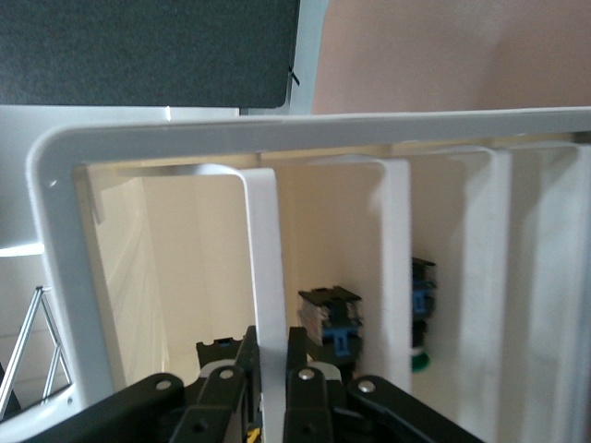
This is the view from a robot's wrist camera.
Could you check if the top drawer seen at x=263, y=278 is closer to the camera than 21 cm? Yes.
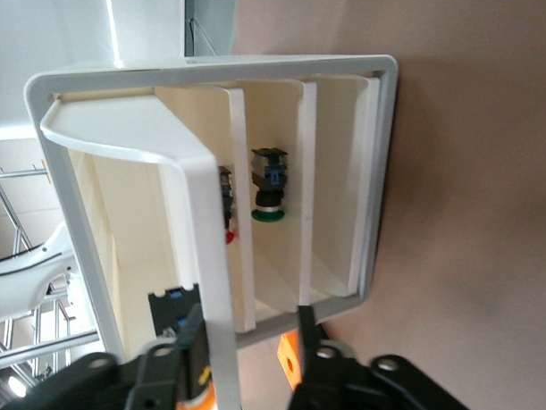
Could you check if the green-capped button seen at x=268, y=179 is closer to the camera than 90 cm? Yes.
